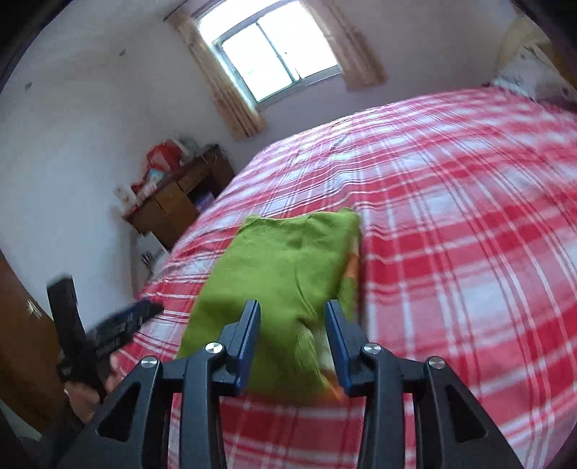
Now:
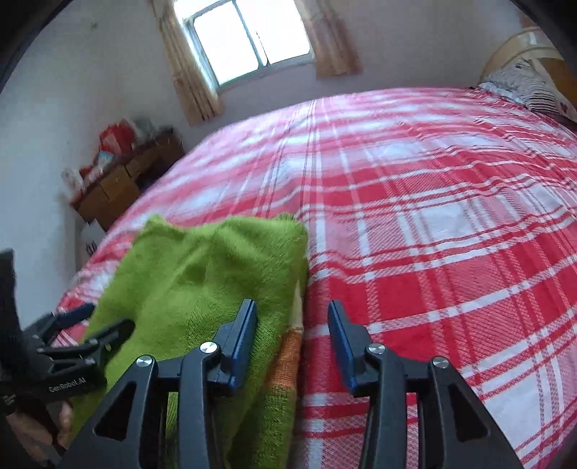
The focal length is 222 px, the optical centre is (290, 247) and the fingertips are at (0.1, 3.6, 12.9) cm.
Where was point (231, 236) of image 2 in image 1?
[317, 223]
